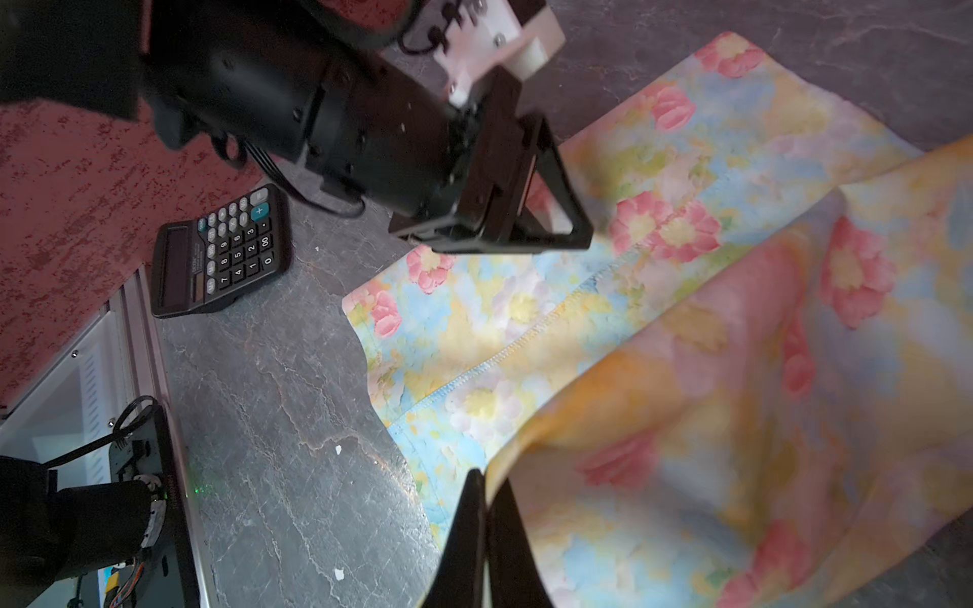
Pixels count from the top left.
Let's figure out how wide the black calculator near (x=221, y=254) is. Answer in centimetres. Approx. 15.5 centimetres.
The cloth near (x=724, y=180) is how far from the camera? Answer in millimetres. Approx. 222 millimetres.
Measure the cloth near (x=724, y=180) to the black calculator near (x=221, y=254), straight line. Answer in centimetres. Approx. 47.4 centimetres.
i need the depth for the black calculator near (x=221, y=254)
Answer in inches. Approx. 14.9 inches.
